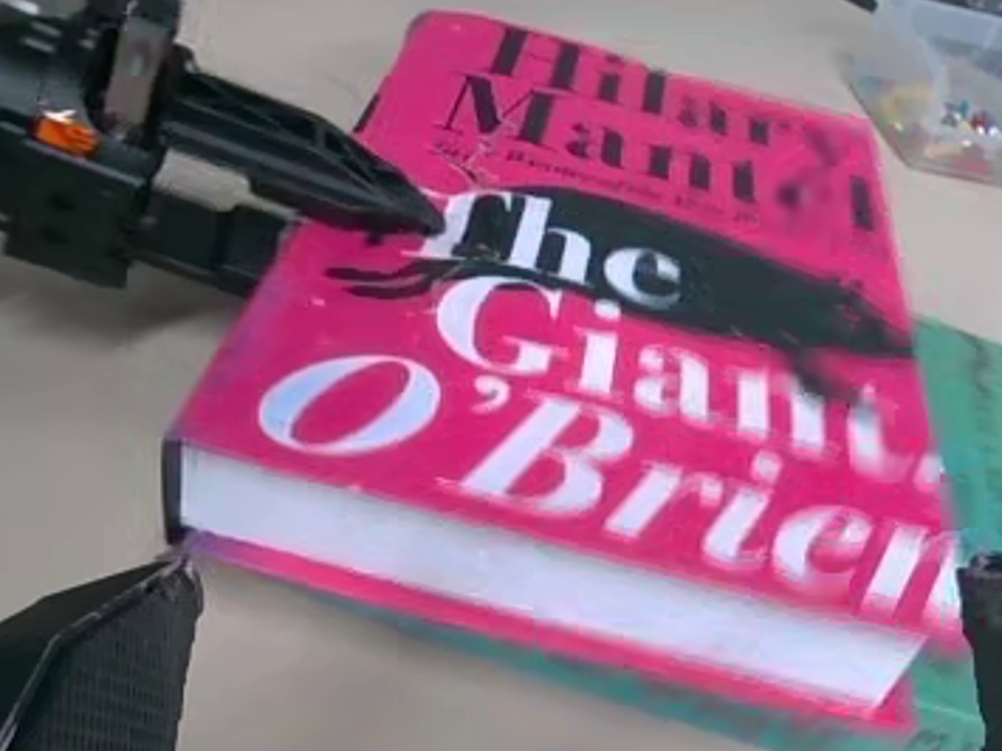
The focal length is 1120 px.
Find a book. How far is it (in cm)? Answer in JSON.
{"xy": [605, 419], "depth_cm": 25.0}
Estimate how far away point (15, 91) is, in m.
0.249
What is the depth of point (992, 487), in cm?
32.1
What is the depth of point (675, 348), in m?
0.274
